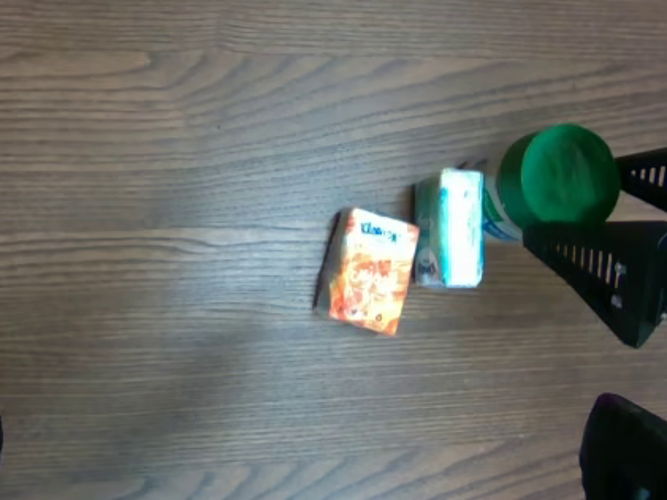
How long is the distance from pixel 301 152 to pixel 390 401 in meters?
0.18

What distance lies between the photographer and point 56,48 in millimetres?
322

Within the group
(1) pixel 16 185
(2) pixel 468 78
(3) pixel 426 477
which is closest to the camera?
(1) pixel 16 185

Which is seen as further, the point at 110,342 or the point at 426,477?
the point at 426,477

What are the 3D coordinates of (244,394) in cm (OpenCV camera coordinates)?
(-6.0, 9.7, 34.2)

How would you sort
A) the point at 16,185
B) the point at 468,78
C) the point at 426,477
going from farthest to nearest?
the point at 468,78 > the point at 426,477 > the point at 16,185

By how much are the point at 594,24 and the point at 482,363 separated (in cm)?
28.5

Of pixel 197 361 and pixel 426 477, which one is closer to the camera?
pixel 197 361

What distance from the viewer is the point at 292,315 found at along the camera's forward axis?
354 millimetres

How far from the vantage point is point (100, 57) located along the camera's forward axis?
12.97 inches

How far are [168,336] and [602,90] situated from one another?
1.255ft

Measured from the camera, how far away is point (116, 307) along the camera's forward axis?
1.060 feet

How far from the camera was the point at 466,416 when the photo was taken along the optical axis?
1.257 feet

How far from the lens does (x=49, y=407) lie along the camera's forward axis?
1.014 ft

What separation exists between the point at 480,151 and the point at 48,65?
0.31m

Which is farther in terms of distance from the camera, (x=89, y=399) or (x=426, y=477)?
(x=426, y=477)

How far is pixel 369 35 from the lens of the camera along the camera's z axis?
0.38 m

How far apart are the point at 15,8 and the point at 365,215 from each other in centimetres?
27.1

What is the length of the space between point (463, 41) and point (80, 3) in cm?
27.9

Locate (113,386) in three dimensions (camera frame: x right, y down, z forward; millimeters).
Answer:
(-143, 89, 320)

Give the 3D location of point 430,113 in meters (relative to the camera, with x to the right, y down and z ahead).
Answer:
(0.070, -0.101, 0.390)

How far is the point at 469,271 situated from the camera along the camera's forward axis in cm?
33.7

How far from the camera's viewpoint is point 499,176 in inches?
13.01
